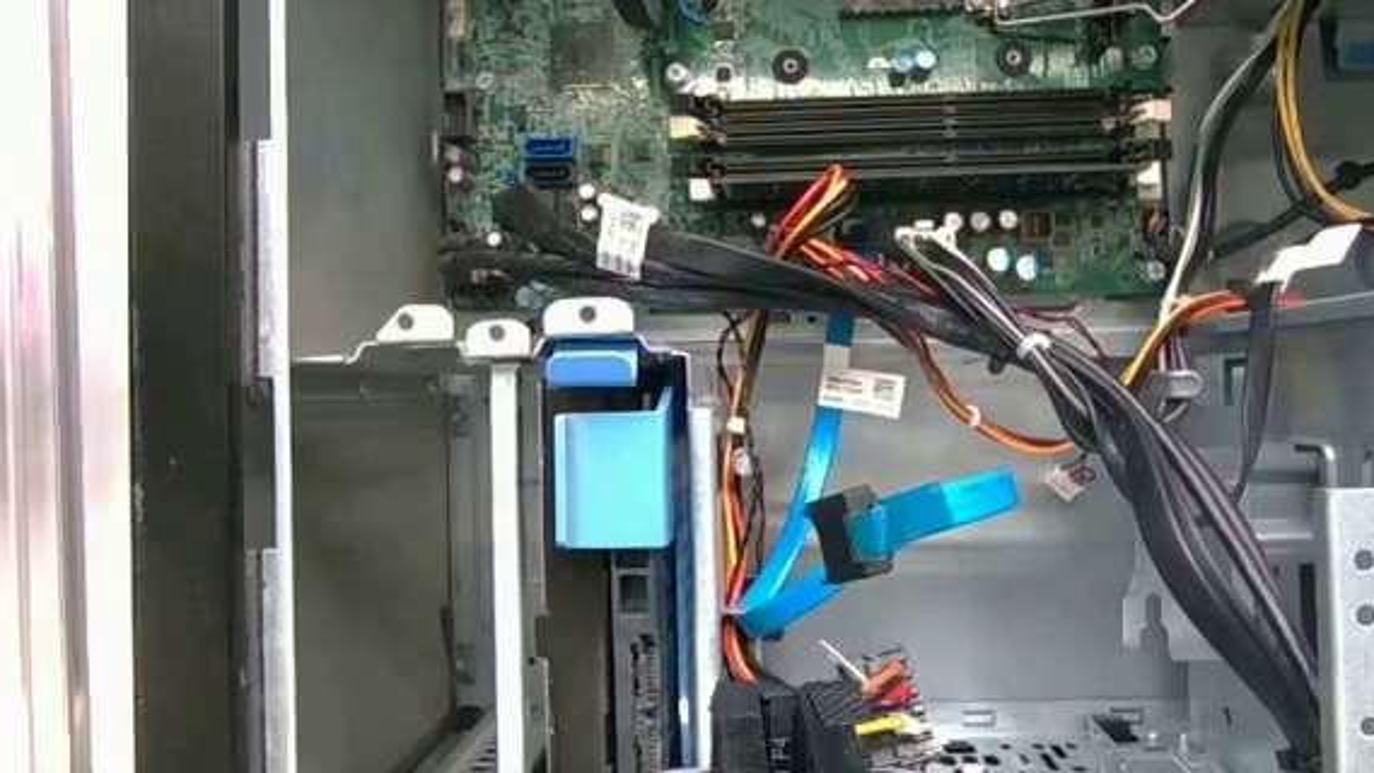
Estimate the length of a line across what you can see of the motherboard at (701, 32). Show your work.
Physical size ≈ 24.2 cm
Endpoints: (445, 32), (1162, 32)
Size in pixels = 1162 − 445 = 717 px
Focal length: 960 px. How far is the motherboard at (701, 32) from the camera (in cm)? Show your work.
Distance = focal length × physical size ÷ size in pixels = 960 × 24.2 ÷ 717 = 32.4 cm
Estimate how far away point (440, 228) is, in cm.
32.4
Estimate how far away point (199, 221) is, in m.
0.173
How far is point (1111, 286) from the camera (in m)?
0.318
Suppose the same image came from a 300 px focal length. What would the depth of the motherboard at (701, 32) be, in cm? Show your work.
Distance = focal length × physical size ÷ size in pixels = 300 × 24.2 ÷ 717 = 10.1 cm
